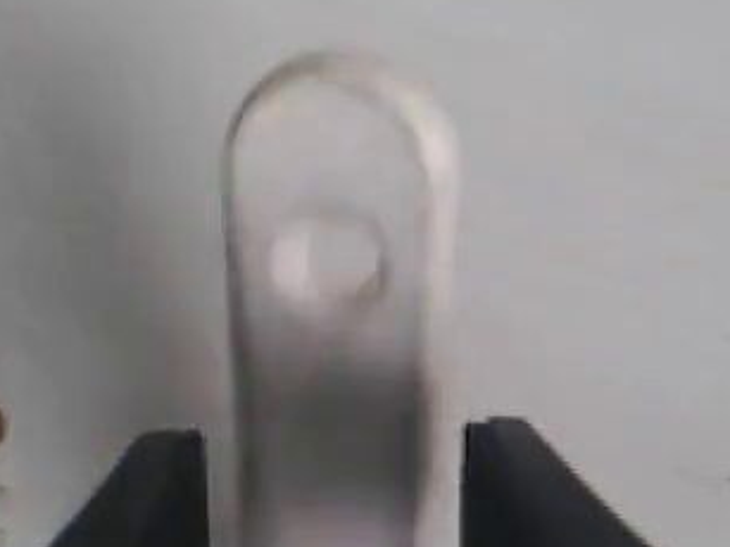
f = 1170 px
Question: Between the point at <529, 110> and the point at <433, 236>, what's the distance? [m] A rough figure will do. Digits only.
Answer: 0.02

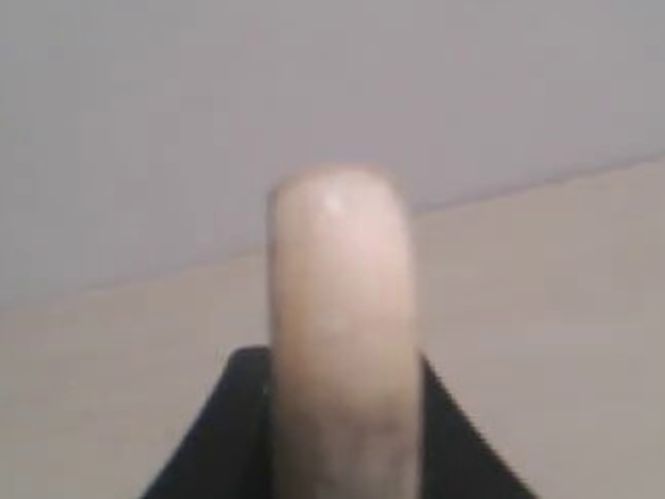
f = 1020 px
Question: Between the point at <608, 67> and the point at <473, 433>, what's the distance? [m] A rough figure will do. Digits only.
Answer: 0.40

